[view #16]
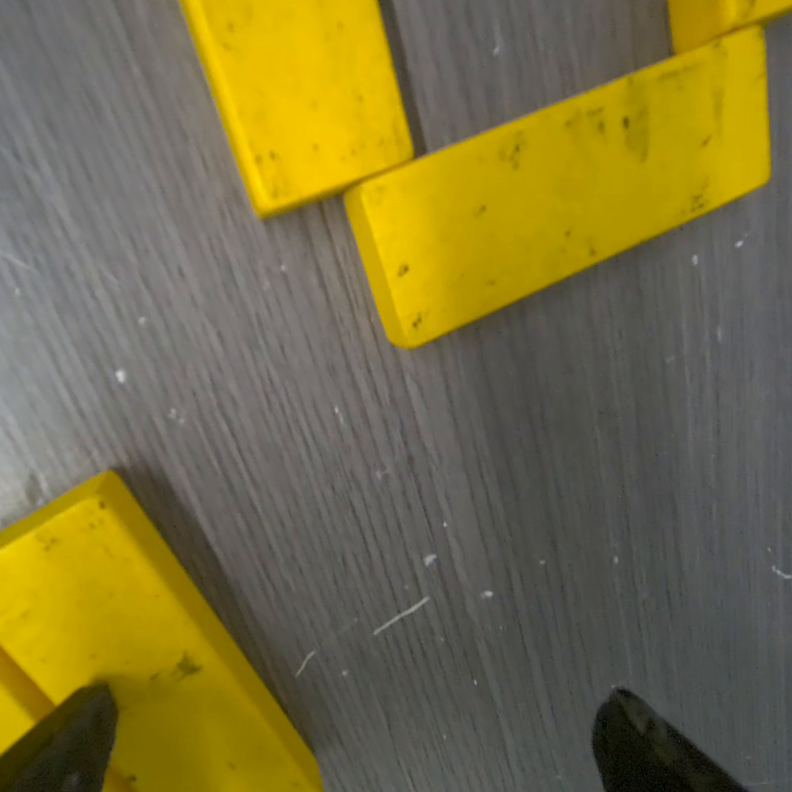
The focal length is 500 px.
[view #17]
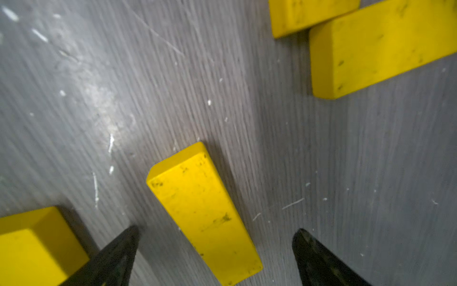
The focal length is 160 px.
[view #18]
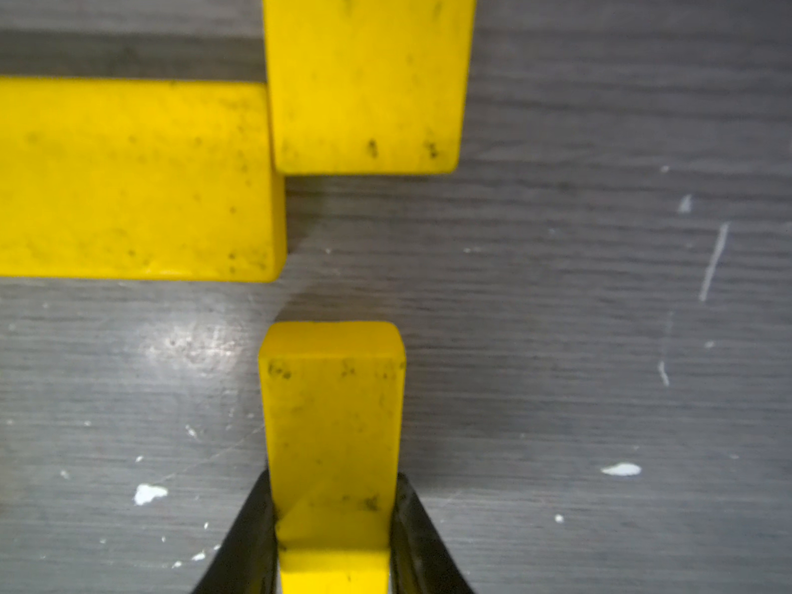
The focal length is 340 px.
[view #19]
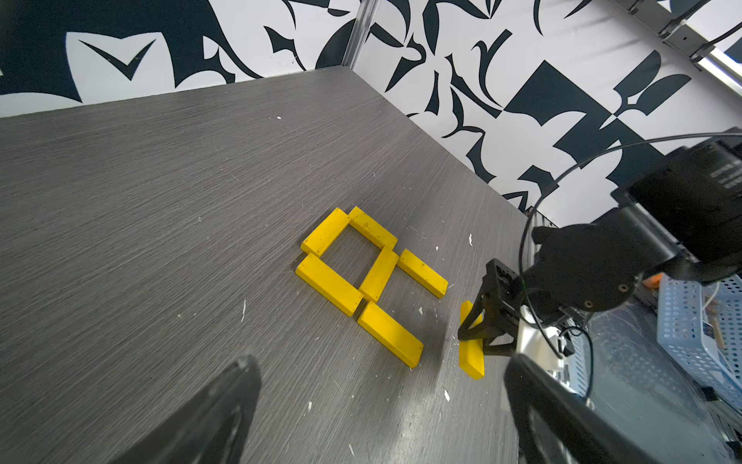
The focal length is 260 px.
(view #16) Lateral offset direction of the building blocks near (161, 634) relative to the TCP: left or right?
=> Left, that's it.
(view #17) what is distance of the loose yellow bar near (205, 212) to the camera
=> Depth: 3 in.
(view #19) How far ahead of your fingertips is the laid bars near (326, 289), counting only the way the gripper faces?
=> 8 in more.
